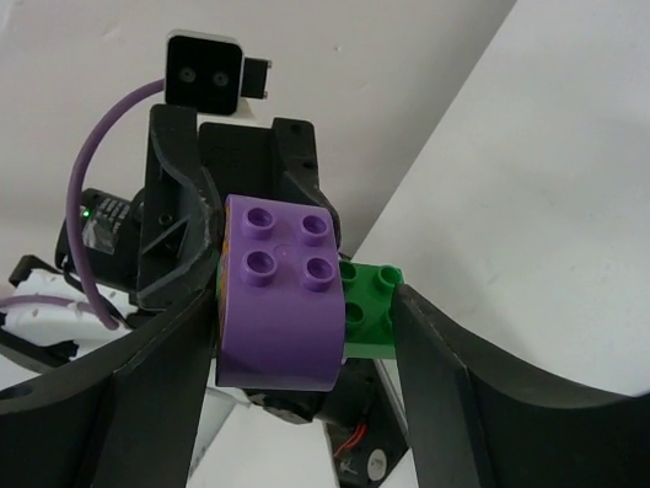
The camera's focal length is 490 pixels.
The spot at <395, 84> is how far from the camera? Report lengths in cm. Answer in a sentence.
The distance between the lens and the spot at <395, 84> is 71.5 cm.
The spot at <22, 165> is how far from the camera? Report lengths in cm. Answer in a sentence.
The distance between the lens and the spot at <22, 165> is 65.2 cm.
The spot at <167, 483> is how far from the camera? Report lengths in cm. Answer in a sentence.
The distance between the lens and the spot at <167, 483> is 10.0 cm.
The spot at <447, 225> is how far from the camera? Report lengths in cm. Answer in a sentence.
The distance between the lens and the spot at <447, 225> is 56.1 cm.
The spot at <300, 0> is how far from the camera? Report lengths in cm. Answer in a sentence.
The distance between the lens and the spot at <300, 0> is 63.4 cm.
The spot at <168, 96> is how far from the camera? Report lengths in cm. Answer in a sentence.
The distance between the lens and the spot at <168, 96> is 27.1 cm.
